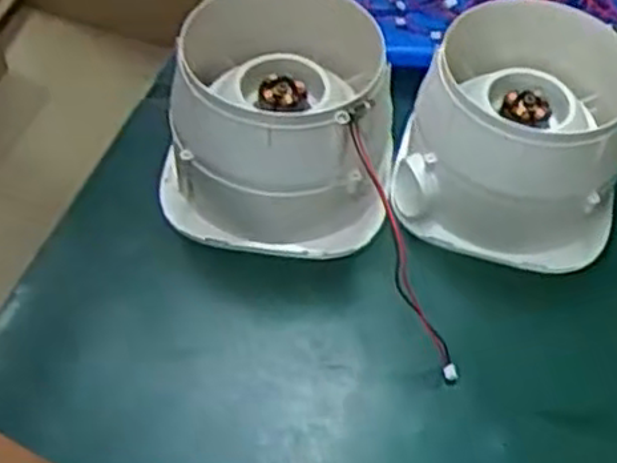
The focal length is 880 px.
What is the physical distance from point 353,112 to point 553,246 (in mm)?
152

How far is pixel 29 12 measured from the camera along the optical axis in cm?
165.1

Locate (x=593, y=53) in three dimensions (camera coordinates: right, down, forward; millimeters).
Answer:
(171, -107, 518)

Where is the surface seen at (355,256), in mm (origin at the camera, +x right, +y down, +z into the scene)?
(27, 14, 510)

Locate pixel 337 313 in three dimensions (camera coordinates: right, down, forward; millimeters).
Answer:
(16, 45, 488)

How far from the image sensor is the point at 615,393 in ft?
1.537

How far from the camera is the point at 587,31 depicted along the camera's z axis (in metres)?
0.506

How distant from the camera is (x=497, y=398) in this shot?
46.8cm

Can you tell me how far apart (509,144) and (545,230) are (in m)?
0.068

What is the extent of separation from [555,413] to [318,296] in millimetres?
144

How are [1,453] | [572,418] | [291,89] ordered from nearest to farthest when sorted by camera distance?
[1,453] < [572,418] < [291,89]

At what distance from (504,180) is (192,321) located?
18.9 centimetres

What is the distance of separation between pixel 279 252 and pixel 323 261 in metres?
0.026

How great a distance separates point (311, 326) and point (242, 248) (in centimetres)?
6.8

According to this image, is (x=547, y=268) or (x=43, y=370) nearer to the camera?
(x=43, y=370)

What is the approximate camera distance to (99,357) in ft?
1.550

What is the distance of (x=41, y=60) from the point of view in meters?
1.579

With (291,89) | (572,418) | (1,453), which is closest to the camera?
(1,453)

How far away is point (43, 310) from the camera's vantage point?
1.568ft

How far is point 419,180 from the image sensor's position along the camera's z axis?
0.515 meters

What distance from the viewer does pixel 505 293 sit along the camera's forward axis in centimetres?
50.7
